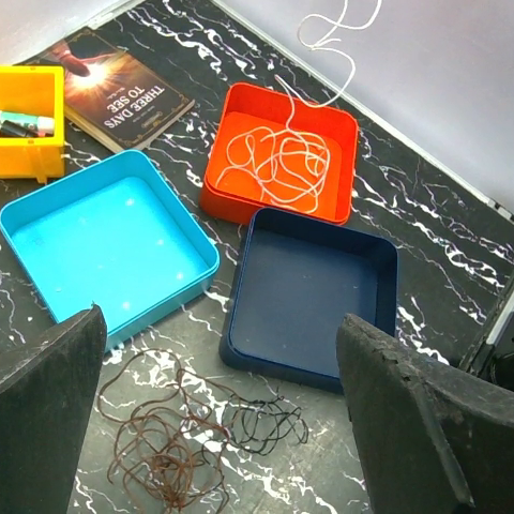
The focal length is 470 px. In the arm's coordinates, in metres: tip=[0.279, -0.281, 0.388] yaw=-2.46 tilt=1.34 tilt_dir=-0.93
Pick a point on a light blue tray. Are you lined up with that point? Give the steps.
Light blue tray: at (107, 240)
Where the gripper would land, going straight down: (152, 436)
Gap right in the image: about -0.070 m
Gap up in the image: about 0.219 m
Image right, in the arm's axes = (cos(yaw), sin(yaw)) = (cos(-2.46), sin(-2.46)) = (-0.777, -0.630)
Image up, in the arm's axes = (-sin(yaw), cos(yaw)) = (0.630, -0.777)
Move = gap right * image right + gap up * image up = -0.070 * (-0.777, -0.630) + 0.219 * (0.630, -0.777) = (0.192, -0.126) m
Target = tip + move = (0.279, -0.281) + (0.192, -0.126) = (0.471, -0.407) m
Distance to move = sqrt(0.192^2 + (-0.126)^2) = 0.230 m
Lined up (within 0.02 m)? 0.230 >= 0.02, so no
